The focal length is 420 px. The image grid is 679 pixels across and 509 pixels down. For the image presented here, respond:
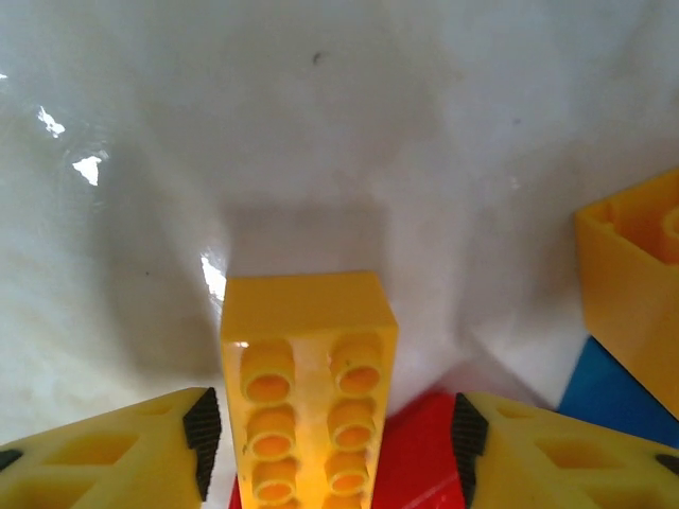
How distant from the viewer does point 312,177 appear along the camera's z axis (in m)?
0.078

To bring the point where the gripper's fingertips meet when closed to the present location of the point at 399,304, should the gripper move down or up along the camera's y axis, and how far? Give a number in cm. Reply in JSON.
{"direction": "up", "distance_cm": 2.3}

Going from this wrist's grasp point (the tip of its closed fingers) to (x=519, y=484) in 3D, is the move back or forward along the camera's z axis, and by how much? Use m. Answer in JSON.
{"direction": "back", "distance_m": 0.031}

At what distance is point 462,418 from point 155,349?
0.069 metres

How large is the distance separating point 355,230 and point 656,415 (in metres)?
0.081

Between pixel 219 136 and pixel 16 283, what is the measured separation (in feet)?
0.163

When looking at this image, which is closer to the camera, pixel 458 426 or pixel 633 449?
pixel 633 449

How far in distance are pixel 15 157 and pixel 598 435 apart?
10.8 cm

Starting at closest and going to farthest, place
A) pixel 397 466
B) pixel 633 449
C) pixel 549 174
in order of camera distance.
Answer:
pixel 633 449 < pixel 549 174 < pixel 397 466

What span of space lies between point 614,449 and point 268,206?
71 millimetres

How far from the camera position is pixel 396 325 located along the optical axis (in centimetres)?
7.7

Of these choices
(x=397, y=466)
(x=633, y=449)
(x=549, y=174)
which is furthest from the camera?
(x=397, y=466)

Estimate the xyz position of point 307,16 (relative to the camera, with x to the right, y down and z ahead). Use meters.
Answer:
(-0.004, -0.038, 0.065)

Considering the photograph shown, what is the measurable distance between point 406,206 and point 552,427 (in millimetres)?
48

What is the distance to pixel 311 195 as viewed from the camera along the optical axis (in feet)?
0.263

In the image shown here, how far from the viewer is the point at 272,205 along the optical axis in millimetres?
80

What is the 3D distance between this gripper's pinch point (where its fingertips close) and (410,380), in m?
0.027

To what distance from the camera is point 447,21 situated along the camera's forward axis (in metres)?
0.068

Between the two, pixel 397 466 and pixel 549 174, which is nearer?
pixel 549 174

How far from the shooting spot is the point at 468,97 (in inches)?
2.96

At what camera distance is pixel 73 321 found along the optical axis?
86mm

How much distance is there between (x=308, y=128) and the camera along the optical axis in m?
0.074

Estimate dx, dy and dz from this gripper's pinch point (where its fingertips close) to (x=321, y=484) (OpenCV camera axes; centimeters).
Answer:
(-0.3, 1.8, 0.1)

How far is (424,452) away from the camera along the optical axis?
0.342 feet

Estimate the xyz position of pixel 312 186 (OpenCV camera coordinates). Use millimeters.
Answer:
(-4, -14, 79)

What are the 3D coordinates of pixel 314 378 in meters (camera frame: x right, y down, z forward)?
(-0.003, 0.022, 0.078)

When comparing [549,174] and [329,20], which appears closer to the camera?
[329,20]
